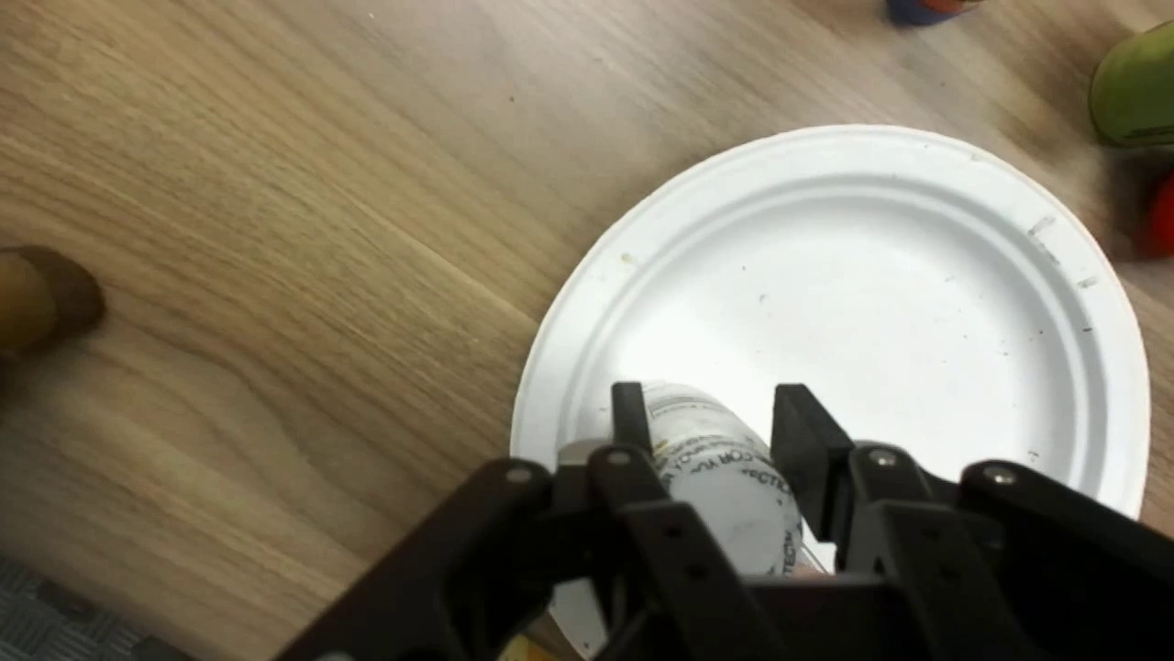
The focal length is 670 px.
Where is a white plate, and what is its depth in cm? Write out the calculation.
Position in the image: (854, 263)
Edge pixels: (566, 283), (1139, 332)
Span in pixels = √((1139 - 566)² + (332 - 283)²) = 575 px
Physical span ≈ 19.0 cm
Distance = focal length · physical span / span in pixels = 670 · 19.0 / 575 = 22.1 cm
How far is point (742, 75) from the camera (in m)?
0.223
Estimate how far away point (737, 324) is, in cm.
23.5
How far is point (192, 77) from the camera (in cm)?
21.3
